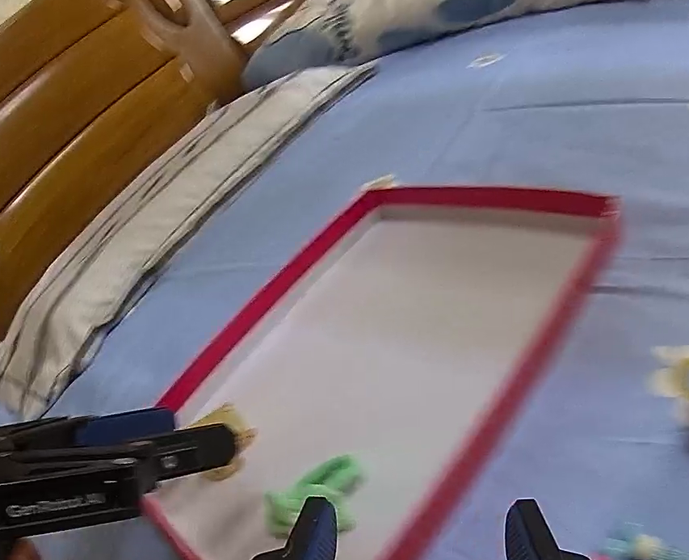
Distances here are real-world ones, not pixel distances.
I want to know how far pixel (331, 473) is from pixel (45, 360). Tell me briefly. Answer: About 477 mm apart.
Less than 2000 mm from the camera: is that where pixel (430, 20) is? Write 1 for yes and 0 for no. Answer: 1
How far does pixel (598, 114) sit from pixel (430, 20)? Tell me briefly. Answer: It comes to 527 mm.
